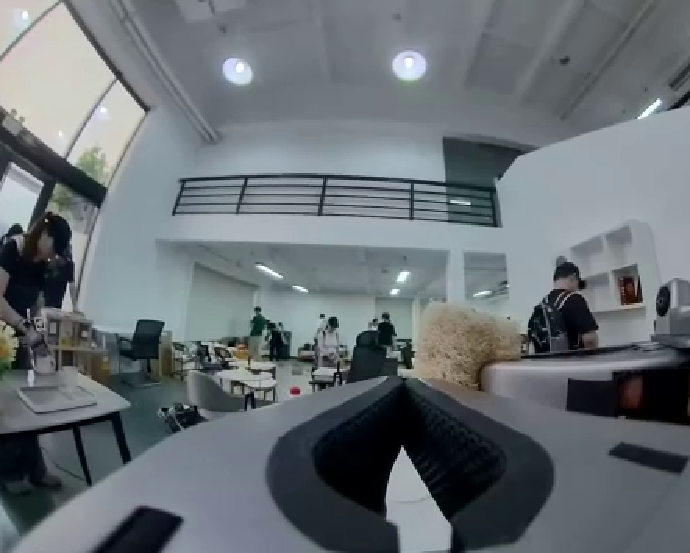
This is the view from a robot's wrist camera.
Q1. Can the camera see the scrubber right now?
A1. yes

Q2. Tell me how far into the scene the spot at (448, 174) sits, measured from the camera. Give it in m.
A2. It's 3.97 metres away.

